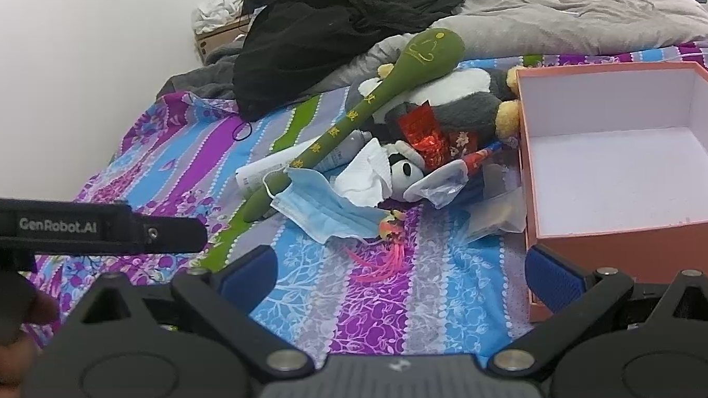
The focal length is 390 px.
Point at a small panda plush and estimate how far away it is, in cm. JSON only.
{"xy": [405, 161], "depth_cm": 51.8}
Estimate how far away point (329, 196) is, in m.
0.522
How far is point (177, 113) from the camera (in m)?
0.935
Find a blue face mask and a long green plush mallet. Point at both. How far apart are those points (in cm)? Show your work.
Blue face mask: pixel (310, 202), depth ≈ 54.0 cm
Long green plush mallet: pixel (431, 53), depth ≈ 58.7 cm
Difference in the image plane ≈ 28.6 cm
Depth difference = 58.7 - 54.0 = 4.7 cm
Distance = √(difference in the image plane² + depth difference²) = √(28.6² + 4.7²) = 29.0 cm
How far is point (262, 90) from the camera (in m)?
0.824
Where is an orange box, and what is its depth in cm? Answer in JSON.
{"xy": [651, 176], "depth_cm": 45.5}
